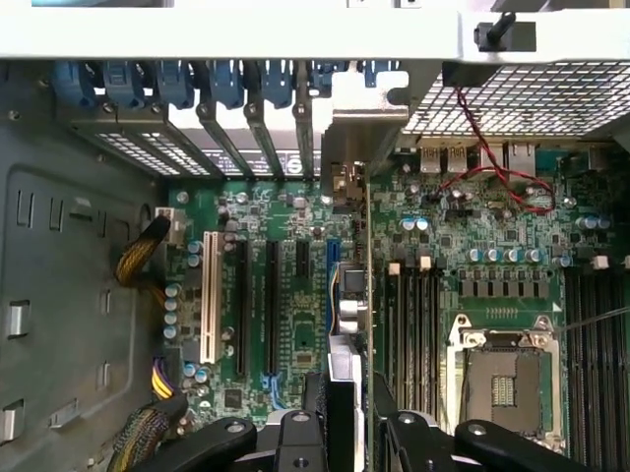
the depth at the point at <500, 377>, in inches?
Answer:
Around 10.3in.
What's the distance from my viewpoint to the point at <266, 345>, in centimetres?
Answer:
About 26.4cm from the camera.
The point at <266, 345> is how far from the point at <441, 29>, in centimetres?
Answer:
It's about 21.2cm.
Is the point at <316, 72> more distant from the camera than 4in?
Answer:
yes
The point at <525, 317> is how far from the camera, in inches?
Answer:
That's 10.4in.
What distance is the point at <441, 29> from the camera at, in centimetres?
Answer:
Approximately 12.2cm.
